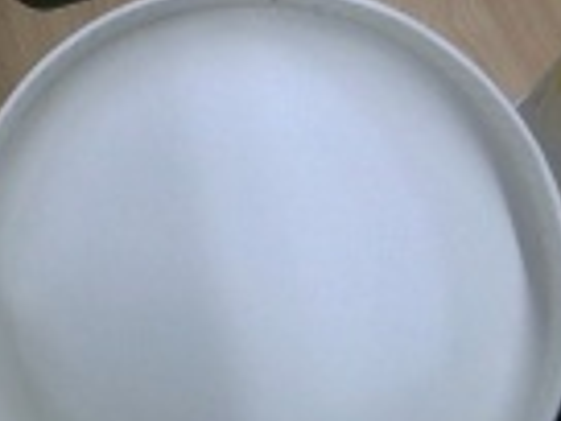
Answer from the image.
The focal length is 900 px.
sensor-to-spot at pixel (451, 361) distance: 7.7 centimetres
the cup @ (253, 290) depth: 7.7 centimetres
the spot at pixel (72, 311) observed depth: 7.5 centimetres
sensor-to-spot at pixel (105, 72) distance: 7.8 centimetres
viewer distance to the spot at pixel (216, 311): 7.6 centimetres
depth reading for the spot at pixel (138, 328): 7.5 centimetres
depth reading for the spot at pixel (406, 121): 8.0 centimetres
